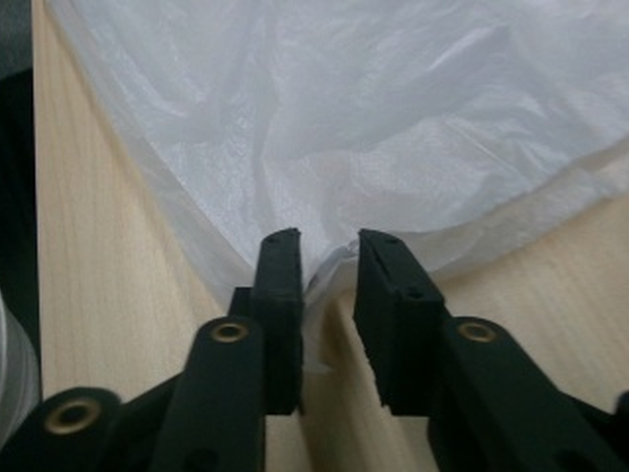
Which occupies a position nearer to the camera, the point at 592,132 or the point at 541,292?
the point at 541,292

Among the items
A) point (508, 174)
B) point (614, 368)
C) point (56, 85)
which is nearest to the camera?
point (614, 368)

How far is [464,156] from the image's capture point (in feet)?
0.421

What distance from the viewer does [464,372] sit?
0.062 metres

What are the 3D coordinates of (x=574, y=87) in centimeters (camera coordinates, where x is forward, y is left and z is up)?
(15.0, -8.9, 5.1)

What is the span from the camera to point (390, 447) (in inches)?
4.08

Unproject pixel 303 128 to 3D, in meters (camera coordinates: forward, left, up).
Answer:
(0.138, 0.004, 0.035)

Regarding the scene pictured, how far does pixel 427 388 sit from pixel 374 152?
75mm

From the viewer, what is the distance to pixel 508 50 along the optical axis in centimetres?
16.0

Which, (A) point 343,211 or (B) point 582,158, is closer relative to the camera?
(A) point 343,211

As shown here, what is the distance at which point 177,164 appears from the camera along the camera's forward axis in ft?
0.424

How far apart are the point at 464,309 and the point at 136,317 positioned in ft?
0.300

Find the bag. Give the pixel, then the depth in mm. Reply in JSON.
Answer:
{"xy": [368, 101], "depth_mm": 145}

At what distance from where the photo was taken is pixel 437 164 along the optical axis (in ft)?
0.417

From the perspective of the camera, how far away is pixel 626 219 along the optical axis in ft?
0.432

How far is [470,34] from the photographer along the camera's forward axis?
161 mm

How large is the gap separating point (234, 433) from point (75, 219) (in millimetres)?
108

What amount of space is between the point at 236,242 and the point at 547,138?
9.9 centimetres
